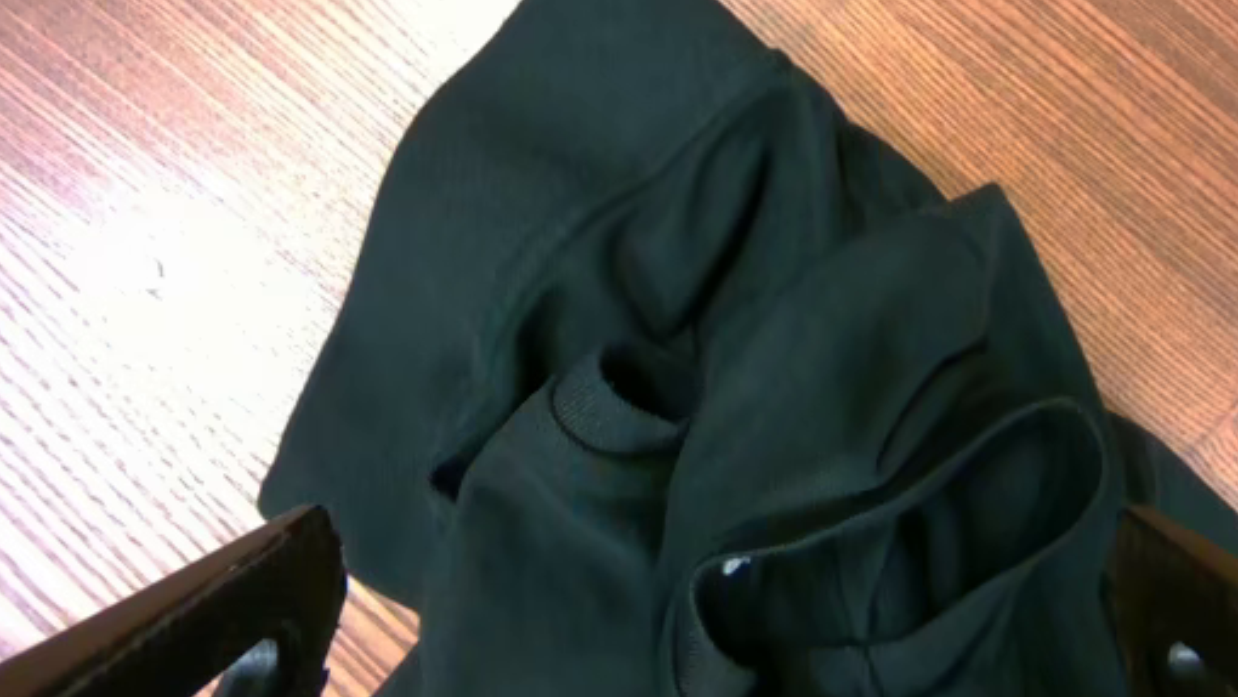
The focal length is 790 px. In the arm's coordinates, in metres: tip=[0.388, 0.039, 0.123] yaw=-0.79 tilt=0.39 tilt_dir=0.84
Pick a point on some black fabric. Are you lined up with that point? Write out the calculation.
Black fabric: pixel (705, 440)
Spot straight below the gripper: (735, 371)
Offset right in the image ≈ -0.008 m
Offset up in the image ≈ -0.016 m
Image right, in the arm's axes = (cos(yaw), sin(yaw)) = (cos(-0.79), sin(-0.79)) = (0.704, -0.710)
Image up, in the arm's axes = (-sin(yaw), cos(yaw)) = (0.710, 0.704)
Move = offset right × image right + offset up × image up = -0.008 × (0.704, -0.710) + (-0.016) × (0.710, 0.704) = (-0.017, -0.006) m
Goal = tip + move = (0.388, 0.039) + (-0.017, -0.006) = (0.371, 0.033) m
Length of the move = √((-0.017)² + (-0.006)²) = 0.018 m
Lined up (within 0.02 m)? 0.018 < 0.02, so yes
